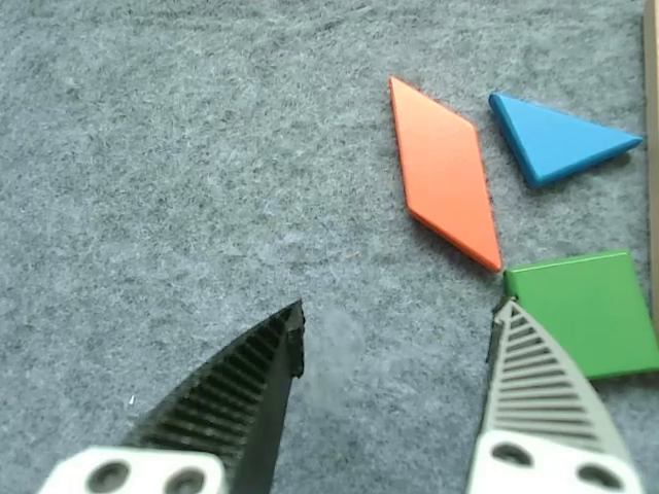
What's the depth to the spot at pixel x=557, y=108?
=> 156 millimetres
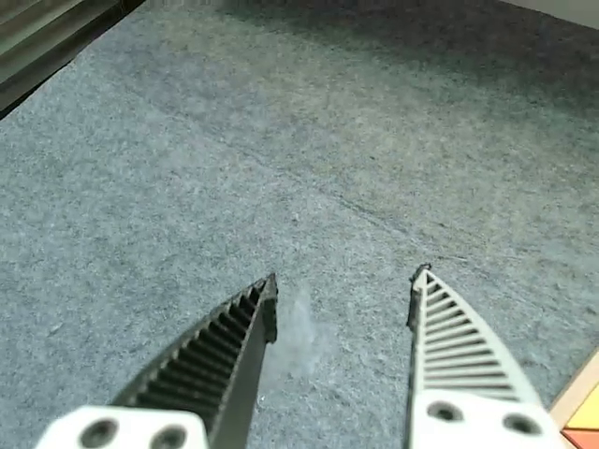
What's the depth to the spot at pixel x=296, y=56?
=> 413 millimetres
